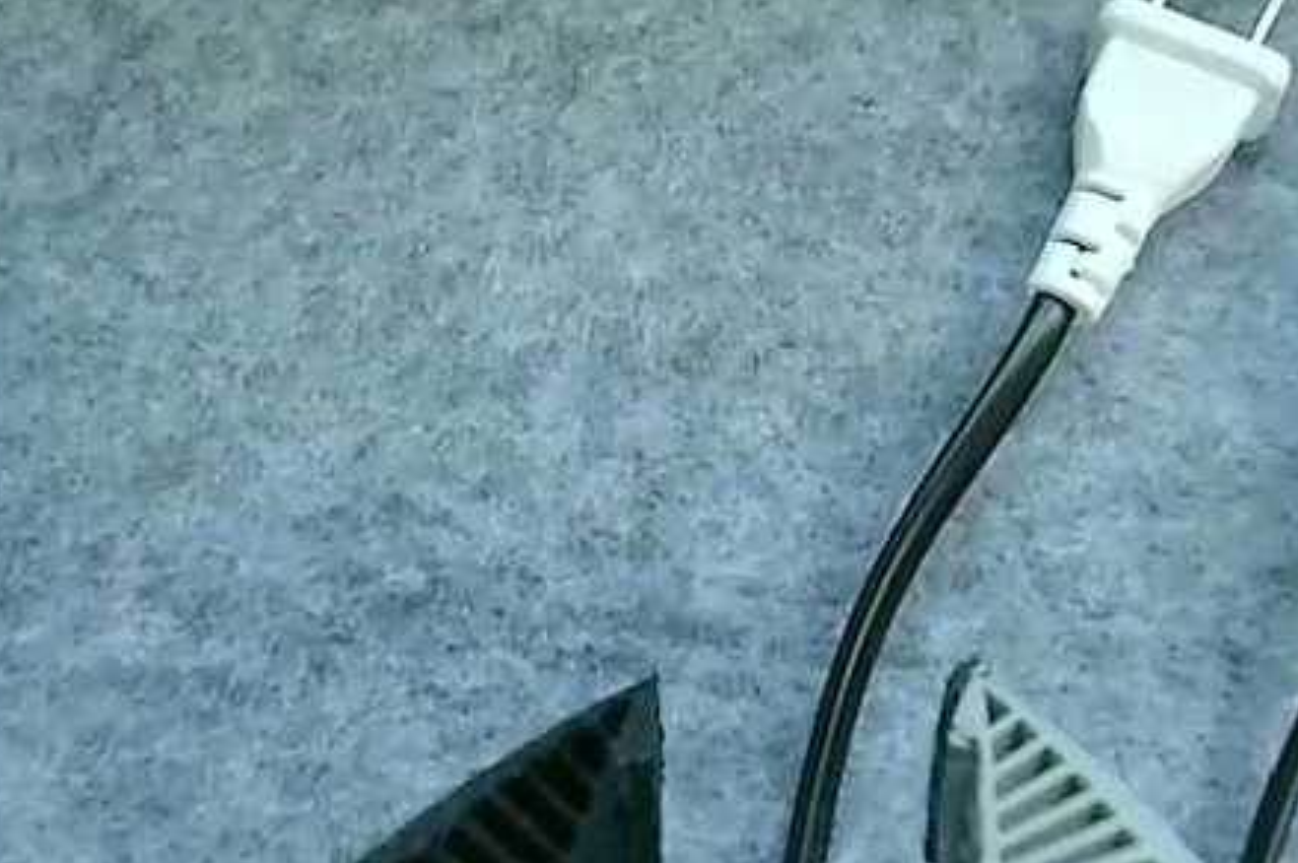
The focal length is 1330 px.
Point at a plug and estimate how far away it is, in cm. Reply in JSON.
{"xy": [1181, 90], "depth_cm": 15.7}
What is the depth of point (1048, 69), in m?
0.169
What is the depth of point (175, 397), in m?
0.164
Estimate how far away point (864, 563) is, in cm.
15.5
